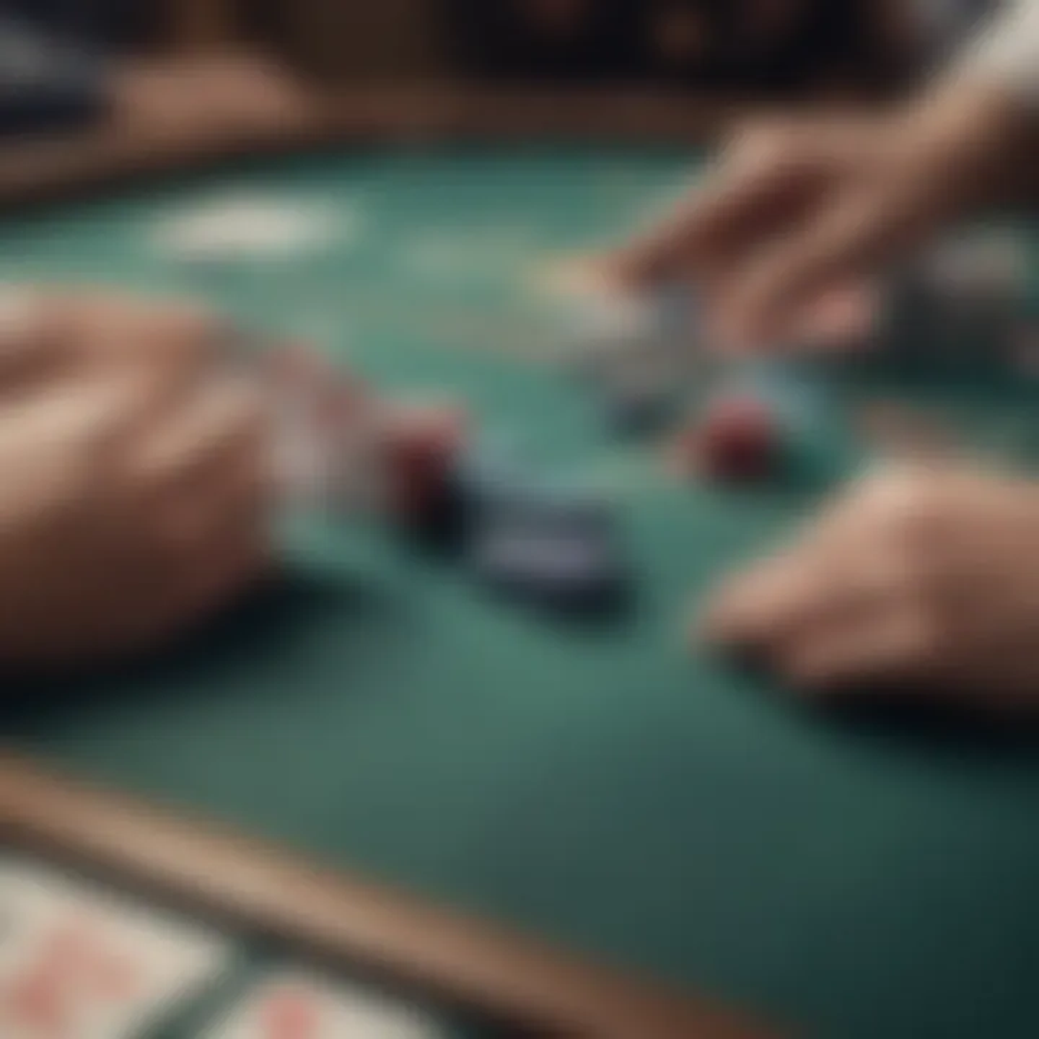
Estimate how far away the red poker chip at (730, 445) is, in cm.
98.8
